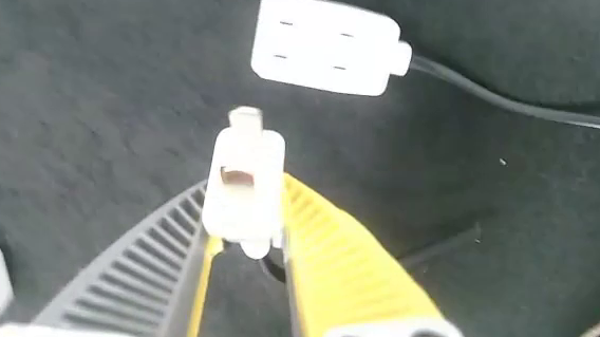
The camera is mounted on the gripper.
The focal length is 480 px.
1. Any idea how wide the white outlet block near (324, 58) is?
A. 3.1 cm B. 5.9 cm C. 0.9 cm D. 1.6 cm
A. 3.1 cm
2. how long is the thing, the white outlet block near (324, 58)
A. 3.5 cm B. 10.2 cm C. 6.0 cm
C. 6.0 cm
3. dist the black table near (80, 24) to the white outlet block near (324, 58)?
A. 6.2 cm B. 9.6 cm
B. 9.6 cm
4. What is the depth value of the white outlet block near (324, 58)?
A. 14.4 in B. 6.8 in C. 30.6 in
B. 6.8 in
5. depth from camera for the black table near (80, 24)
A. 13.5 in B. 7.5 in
B. 7.5 in
